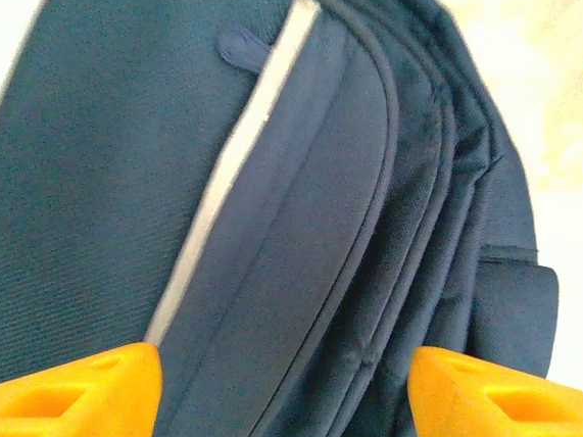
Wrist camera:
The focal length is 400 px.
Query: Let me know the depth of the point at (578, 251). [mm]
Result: 185 mm.
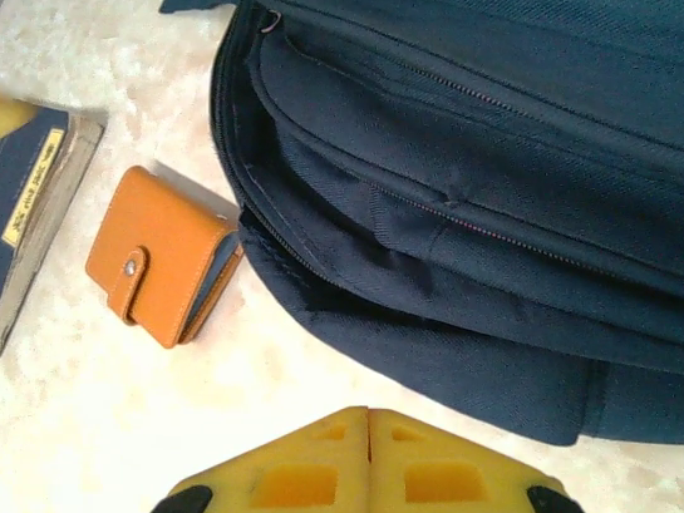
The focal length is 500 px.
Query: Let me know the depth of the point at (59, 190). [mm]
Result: 364 mm.
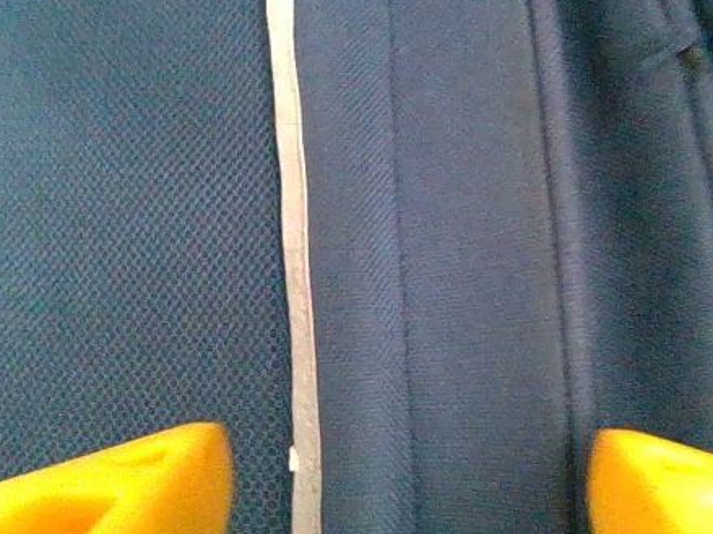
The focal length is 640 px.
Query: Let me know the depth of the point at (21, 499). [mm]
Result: 74 mm.
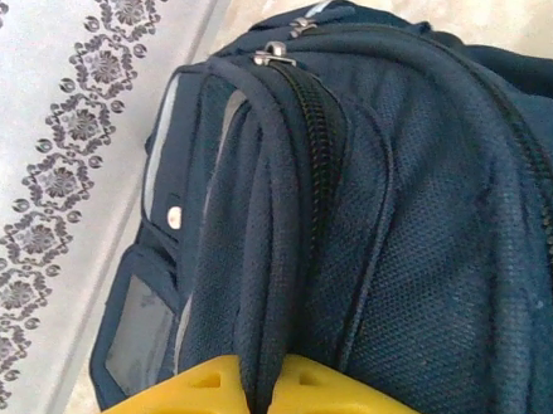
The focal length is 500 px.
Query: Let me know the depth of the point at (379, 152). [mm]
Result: 104 mm.
